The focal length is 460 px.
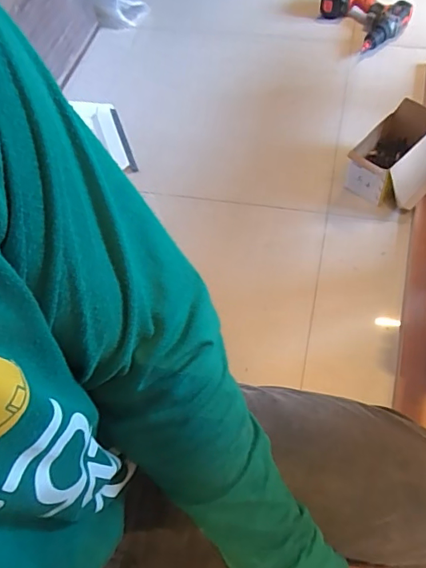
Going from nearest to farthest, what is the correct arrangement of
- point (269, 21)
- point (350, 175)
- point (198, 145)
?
point (350, 175) → point (198, 145) → point (269, 21)

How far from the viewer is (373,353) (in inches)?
30.35

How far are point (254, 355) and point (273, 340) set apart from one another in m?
0.048

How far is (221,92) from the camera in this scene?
49.82 inches

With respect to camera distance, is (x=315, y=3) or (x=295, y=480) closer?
(x=295, y=480)

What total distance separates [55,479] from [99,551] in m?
0.115

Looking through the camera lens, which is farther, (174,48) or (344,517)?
(174,48)

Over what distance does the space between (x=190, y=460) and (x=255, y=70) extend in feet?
3.900

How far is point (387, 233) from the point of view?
0.920m

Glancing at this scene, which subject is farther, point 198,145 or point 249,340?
point 198,145

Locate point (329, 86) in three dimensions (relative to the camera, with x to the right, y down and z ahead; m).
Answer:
(0.306, -0.496, 1.187)

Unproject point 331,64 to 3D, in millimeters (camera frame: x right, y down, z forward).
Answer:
(338, -599, 1293)

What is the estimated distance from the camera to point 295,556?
324 millimetres

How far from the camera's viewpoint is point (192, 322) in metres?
0.326

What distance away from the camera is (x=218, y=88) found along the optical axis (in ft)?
4.157

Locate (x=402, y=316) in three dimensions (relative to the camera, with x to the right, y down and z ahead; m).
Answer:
(0.347, 0.062, 0.794)

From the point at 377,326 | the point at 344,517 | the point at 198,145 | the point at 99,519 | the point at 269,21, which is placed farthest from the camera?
the point at 269,21

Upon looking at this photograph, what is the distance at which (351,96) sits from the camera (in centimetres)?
114.4

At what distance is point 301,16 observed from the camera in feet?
4.586

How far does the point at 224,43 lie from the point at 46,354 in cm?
132.5

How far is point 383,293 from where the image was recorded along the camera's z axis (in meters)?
0.838

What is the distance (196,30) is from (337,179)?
71.1 centimetres

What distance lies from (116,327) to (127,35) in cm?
139.0
